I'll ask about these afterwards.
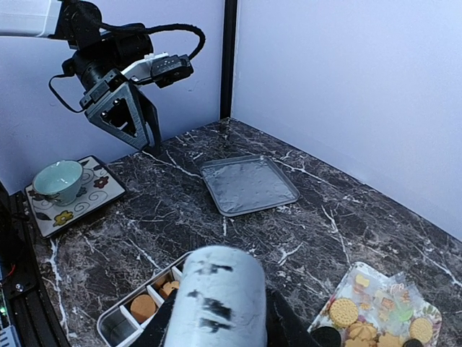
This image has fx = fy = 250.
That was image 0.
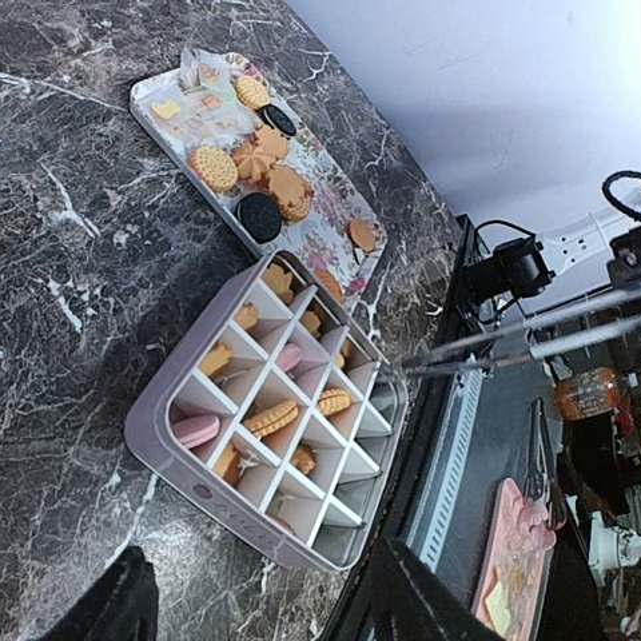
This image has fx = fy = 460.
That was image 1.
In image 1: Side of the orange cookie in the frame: left.
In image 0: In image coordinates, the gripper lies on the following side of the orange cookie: left.
